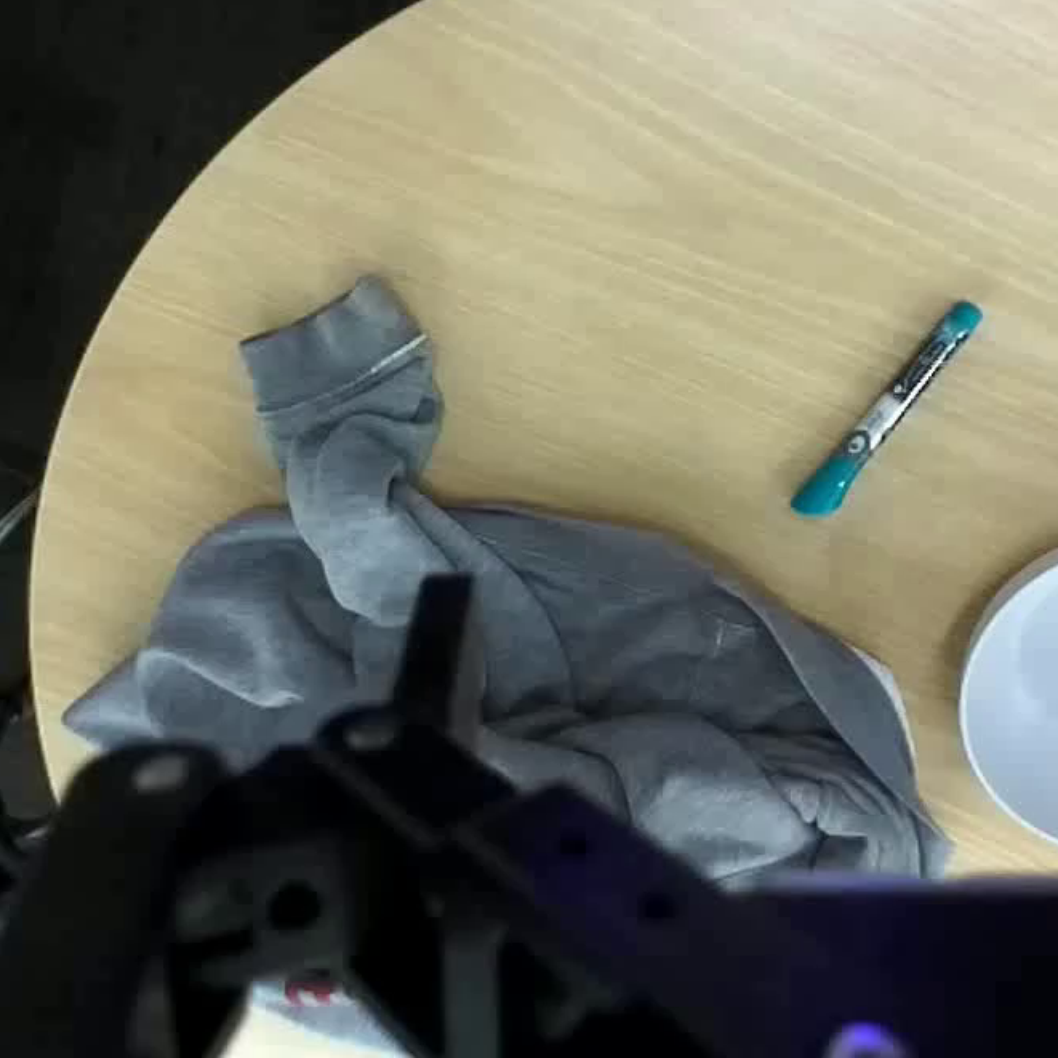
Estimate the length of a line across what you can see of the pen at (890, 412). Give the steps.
Actual size ≈ 13.3 cm
Endpoints: (805, 514), (979, 307)
Apparent size = sqrt((979 - 805)^2 + (514 - 307)^2) = 270 px
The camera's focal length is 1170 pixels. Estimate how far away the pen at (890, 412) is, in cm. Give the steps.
Depth = focal length * actual size / apparent size = 1170 * 13.3 / 270 = 57.6 cm
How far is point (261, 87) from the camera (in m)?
1.40
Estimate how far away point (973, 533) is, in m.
0.62
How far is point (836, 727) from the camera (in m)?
0.61
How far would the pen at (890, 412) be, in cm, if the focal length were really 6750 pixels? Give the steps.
Depth = focal length * actual size / apparent size = 6750 * 13.3 / 270 = 332.5 cm
